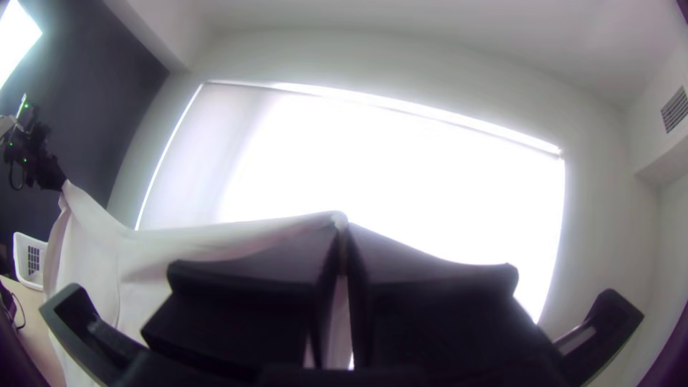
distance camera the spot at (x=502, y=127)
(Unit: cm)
Estimated at 81 centimetres.
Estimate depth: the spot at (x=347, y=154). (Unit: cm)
91 centimetres or so.
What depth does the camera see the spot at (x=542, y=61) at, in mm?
It's about 792 millimetres away.
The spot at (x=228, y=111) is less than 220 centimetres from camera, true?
yes
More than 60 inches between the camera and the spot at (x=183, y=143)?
no
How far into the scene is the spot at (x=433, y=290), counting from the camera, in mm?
36 millimetres or so.
